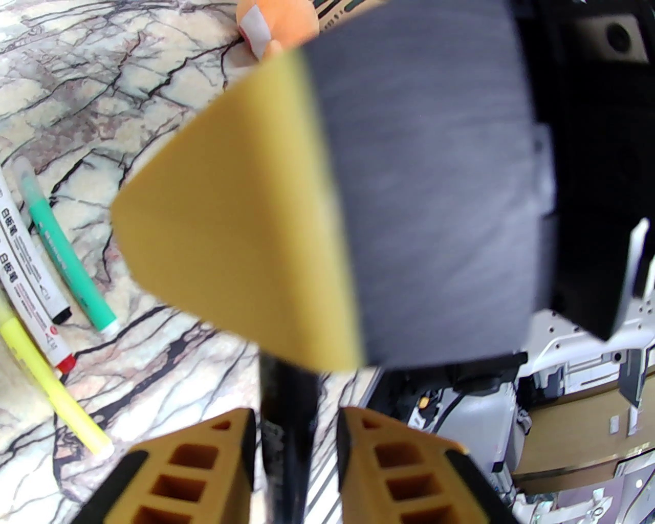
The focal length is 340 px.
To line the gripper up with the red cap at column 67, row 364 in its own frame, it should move 124 millimetres to the left and 43 millimetres down.
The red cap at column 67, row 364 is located 140 millimetres from the end effector's fingertips.
